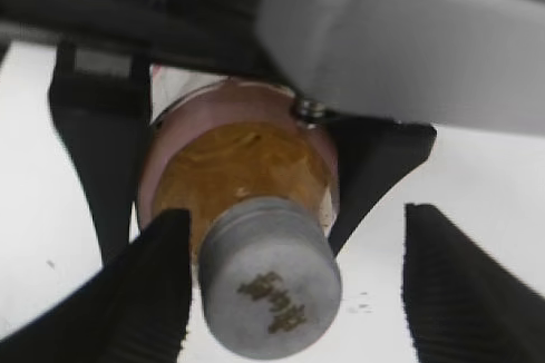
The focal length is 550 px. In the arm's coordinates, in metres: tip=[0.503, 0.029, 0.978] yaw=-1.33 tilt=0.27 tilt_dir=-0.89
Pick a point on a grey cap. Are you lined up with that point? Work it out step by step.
Grey cap: pixel (272, 278)
Spot straight below the gripper: (301, 249)
Gap right in the image ≈ -0.009 m
Gap up in the image ≈ 0.002 m
Image right, in the arm's axes = (cos(yaw), sin(yaw)) = (cos(-1.33), sin(-1.33)) = (0.238, -0.971)
Image up, in the arm's axes = (-sin(yaw), cos(yaw)) = (0.971, 0.238)
Move = gap right * image right + gap up * image up = -0.009 * (0.238, -0.971) + 0.002 * (0.971, 0.238) = (0.000, 0.009) m
New position = tip + move = (0.503, 0.029) + (0.000, 0.009) = (0.503, 0.038) m
Distance to move = sqrt(0.000^2 + 0.009^2) = 0.009 m
Lined up (within 0.02 m)? 0.009 < 0.02, so yes
